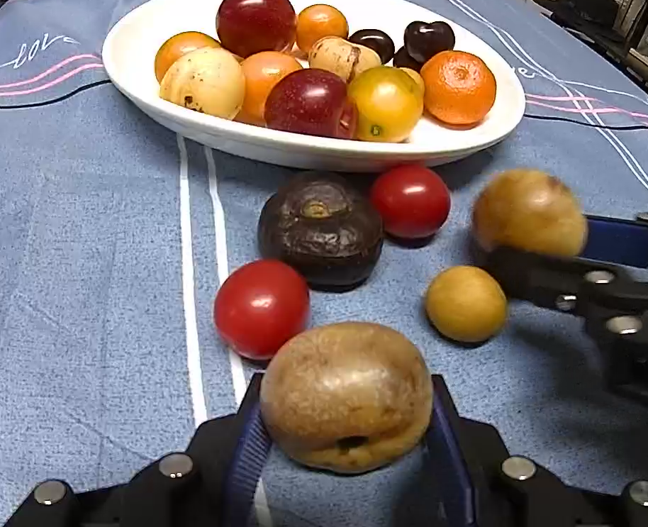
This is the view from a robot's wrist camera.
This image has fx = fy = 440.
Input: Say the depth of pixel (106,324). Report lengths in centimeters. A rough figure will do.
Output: 13 centimeters.
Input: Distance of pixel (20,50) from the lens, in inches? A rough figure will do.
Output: 10 inches.
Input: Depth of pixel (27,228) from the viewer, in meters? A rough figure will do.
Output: 0.15 meters.
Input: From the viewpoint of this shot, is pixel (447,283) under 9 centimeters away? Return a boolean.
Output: False
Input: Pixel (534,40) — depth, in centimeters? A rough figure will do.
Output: 40 centimeters.
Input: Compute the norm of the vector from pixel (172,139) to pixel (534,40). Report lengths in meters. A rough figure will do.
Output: 0.41 meters.
